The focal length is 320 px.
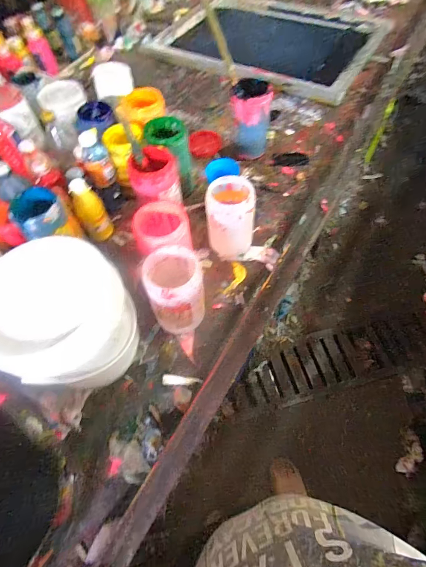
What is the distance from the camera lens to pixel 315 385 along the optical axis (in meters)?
1.49

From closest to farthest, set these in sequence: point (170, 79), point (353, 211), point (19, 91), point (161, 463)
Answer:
1. point (161, 463)
2. point (19, 91)
3. point (170, 79)
4. point (353, 211)

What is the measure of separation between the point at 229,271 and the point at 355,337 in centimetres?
121.3

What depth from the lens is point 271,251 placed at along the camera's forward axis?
0.72 metres

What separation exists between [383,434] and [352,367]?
0.31m

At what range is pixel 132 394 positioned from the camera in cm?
56.9

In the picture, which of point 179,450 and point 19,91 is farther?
point 19,91

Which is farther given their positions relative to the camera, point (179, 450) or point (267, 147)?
point (267, 147)

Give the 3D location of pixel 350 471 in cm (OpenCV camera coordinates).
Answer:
(58.6, 80.4, 136.6)

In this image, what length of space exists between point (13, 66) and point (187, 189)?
0.82 m

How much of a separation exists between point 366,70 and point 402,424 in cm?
138.7

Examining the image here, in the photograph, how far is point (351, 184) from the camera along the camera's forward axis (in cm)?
204.8

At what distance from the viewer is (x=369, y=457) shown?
4.493 ft

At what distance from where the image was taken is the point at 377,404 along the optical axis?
144.1 centimetres

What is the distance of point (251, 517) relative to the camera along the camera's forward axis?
0.41m

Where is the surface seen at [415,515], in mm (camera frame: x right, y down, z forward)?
(791, 904, 1245)

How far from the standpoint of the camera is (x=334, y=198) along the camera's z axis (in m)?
2.03

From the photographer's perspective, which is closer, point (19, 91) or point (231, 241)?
point (231, 241)

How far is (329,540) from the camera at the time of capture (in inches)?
12.20

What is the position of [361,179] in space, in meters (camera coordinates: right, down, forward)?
(0.979, -0.689, 2.108)

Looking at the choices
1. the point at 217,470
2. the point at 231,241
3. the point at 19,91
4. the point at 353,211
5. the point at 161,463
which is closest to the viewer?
the point at 161,463

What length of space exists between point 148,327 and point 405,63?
1.28 m

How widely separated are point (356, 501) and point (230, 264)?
1267 mm
